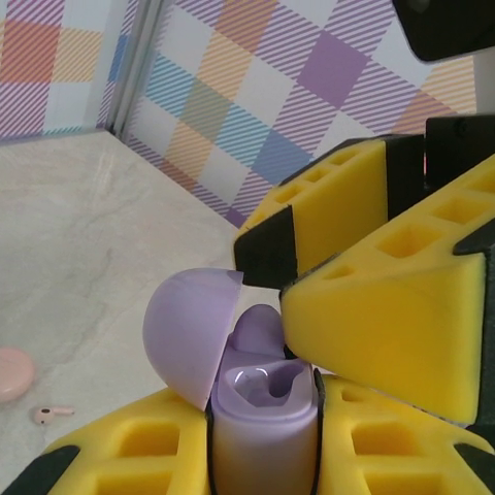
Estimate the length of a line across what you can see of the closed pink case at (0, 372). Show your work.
Actual size: about 4.7 cm
Edge pixels: (0, 348), (0, 402)
Size in the image = 402 - 348 = 54 px
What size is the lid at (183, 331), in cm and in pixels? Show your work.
Actual size: about 2.2 cm
Edge pixels: (167, 384), (204, 269)
Size in the image = sqrt((204 - 167)^2 + (384 - 269)^2) = 121 px
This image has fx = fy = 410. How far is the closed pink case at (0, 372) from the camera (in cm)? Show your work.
Depth = focal length * actual size / size in the image = 410 * 4.7 / 54 = 35.7 cm
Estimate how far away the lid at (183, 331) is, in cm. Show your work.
Depth = focal length * actual size / size in the image = 410 * 2.2 / 121 = 7.5 cm
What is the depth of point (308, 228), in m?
0.126
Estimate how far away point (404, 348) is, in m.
0.073
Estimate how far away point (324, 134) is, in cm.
68.6
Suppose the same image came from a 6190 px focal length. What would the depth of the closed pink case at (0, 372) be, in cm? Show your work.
Depth = focal length * actual size / size in the image = 6190 * 4.7 / 54 = 538.8 cm
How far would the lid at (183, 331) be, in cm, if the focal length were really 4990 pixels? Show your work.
Depth = focal length * actual size / size in the image = 4990 * 2.2 / 121 = 90.7 cm
